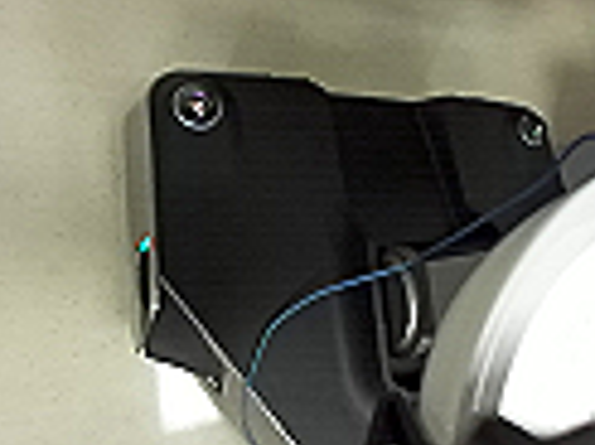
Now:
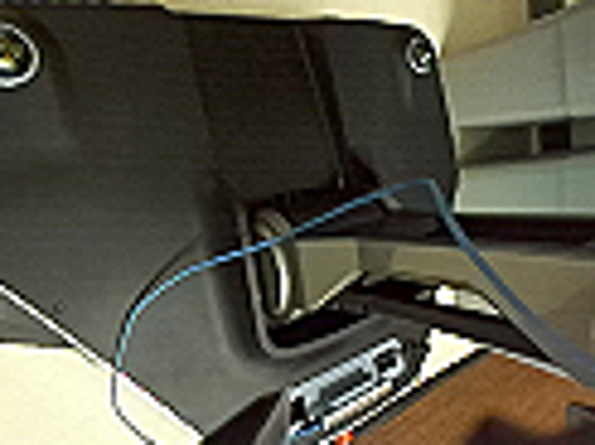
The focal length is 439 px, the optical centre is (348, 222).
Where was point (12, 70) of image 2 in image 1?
[202, 119]
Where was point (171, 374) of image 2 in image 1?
[296, 398]
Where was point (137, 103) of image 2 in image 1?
[289, 152]
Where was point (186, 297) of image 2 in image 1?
[315, 325]
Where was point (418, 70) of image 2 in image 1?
[529, 142]
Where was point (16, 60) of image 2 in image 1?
[206, 113]
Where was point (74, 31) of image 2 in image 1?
[250, 96]
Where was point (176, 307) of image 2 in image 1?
[306, 330]
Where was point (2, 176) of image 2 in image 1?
[184, 198]
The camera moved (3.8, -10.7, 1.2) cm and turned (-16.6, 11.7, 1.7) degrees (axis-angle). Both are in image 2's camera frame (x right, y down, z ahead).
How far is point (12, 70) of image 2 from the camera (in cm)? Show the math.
In image 1: (202, 119)
Lens distortion: small
Without the rotation = (202, 119) rotated by (16.6, -11.7, -1.7) degrees = (59, -43)
Shift in y = -43 - 70 = -113 px
Pixels from centre = -43 - 222 = -265 px
Depth = (focal length * move down - pixels from centre * move ahead) / shift = (439 * (-10.7) - (-265) * 1.2) / (-113) = (-4697.3 - (-318)) / (-113) = -4379.3 / (-113) = 38.8 cm
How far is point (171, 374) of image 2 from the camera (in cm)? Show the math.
In image 1: (296, 398)
Lens distortion: small
Without the rotation = (296, 398) rotated by (16.6, -11.7, -1.7) degrees = (211, 269)
Shift in y = 269 - 374 = -105 px
Pixels from centre = 269 - 222 = 47 px
Depth = (focal length * move down - pixels from centre * move ahead) / shift = (439 * (-10.7) - 47 * 1.2) / (-105) = (-4697.3 - 56.4) / (-105) = -4753.7 / (-105) = 45.3 cm
